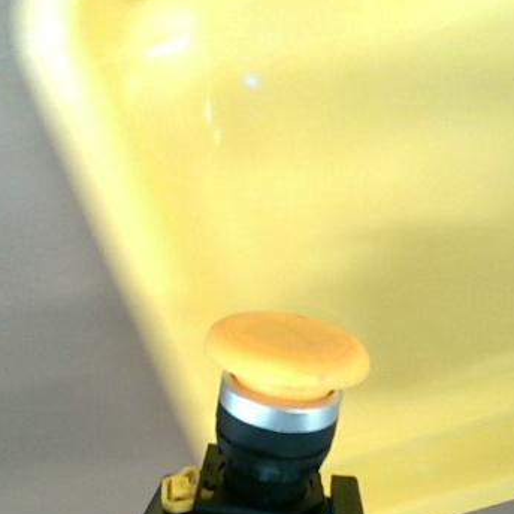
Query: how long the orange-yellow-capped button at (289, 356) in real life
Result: I'd guess 0.039 m.
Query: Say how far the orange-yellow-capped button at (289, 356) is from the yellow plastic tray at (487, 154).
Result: Somewhere around 0.145 m.
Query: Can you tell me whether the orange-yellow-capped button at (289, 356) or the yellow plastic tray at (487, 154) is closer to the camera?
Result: The orange-yellow-capped button is closest.
